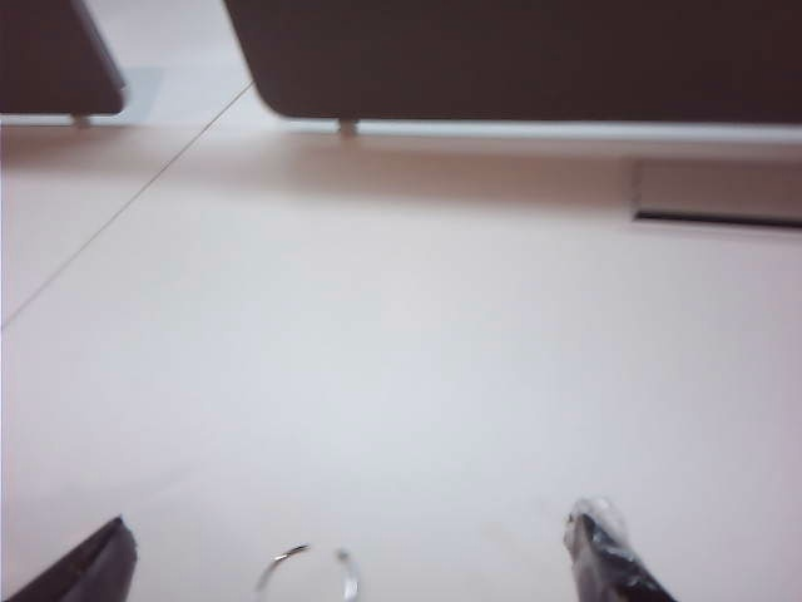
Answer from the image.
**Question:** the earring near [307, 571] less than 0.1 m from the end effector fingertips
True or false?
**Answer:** False.

